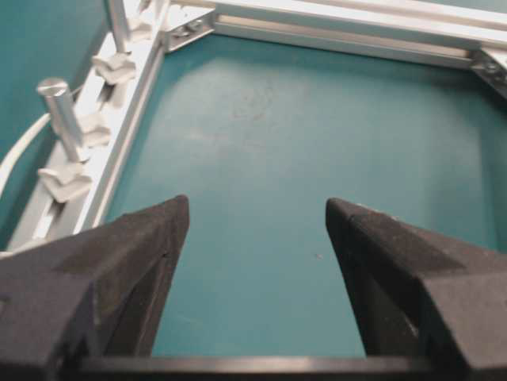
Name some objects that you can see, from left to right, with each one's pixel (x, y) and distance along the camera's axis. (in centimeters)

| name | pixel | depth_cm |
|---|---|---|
| metal cylindrical rod | [56, 94] | 21.5 |
| white plastic clip | [66, 182] | 24.6 |
| white plastic clip | [95, 130] | 26.3 |
| silver metal corner bracket | [115, 94] | 28.2 |
| metal cylindrical rod | [116, 19] | 27.9 |
| white plastic clip | [117, 68] | 28.6 |
| white plastic clip | [140, 29] | 30.7 |

